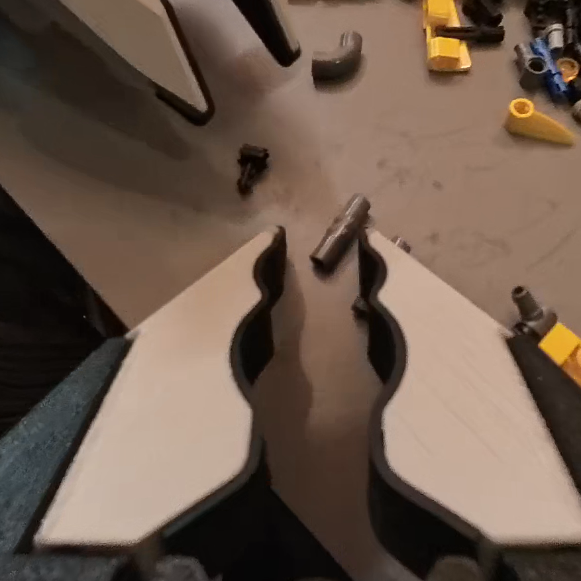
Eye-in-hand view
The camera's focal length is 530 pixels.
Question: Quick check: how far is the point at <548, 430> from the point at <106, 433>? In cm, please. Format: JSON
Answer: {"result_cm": 6.4}

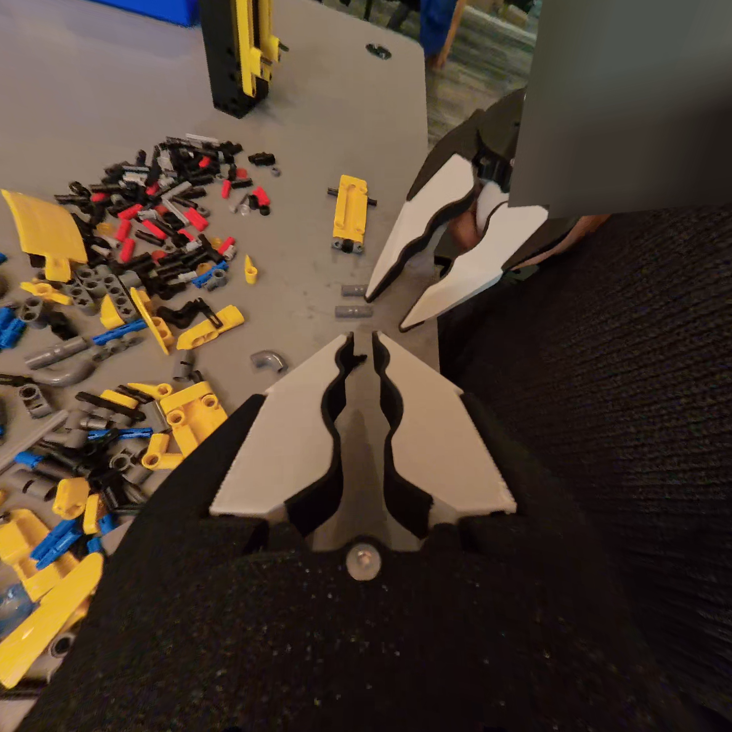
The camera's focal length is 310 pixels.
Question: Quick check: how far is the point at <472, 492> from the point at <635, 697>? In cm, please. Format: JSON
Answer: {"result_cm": 3.4}

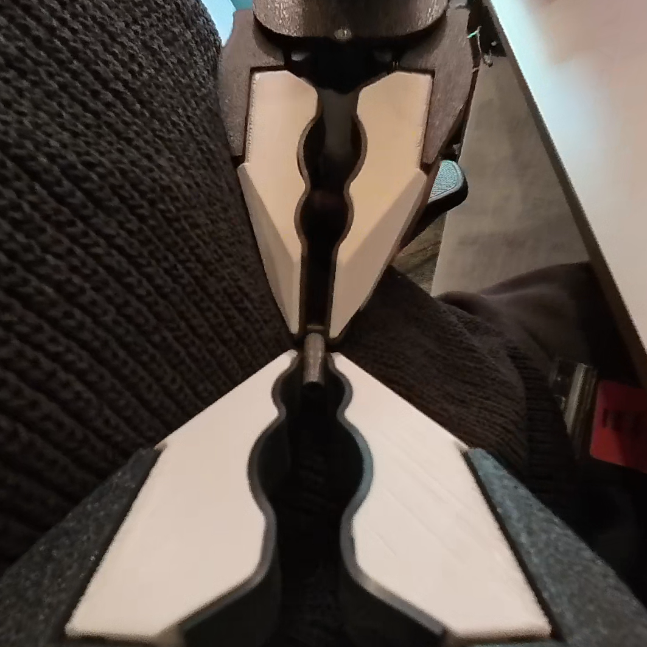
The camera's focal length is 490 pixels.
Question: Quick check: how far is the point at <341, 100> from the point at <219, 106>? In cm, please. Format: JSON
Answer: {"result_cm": 5.2}

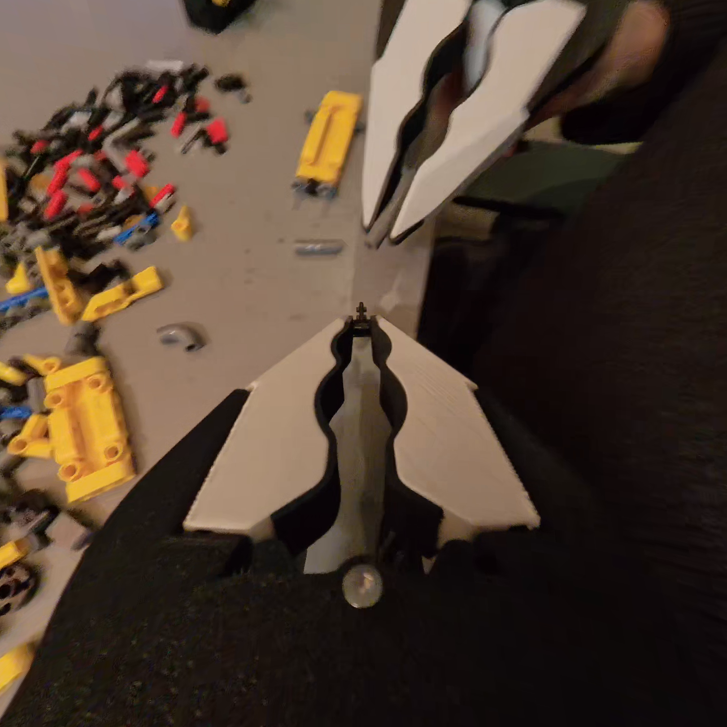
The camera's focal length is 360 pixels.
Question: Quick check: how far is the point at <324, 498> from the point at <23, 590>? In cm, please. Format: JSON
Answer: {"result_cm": 14.3}

